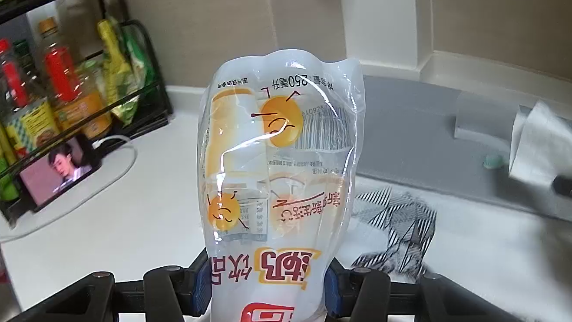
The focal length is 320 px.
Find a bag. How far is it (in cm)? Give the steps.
Position in the image: (281, 121)
Endpoints: (198, 192), (352, 201)
Size in pixels = √((352 − 198)² + (201 − 192)²) = 154 px
Physical size ≈ 6.5 cm
Depth = focal length × physical size ÷ size in pixels = 320 × 6.5 ÷ 154 = 13.5 cm
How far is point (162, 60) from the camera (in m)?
0.61
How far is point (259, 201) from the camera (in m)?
0.13
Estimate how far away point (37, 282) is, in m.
0.32
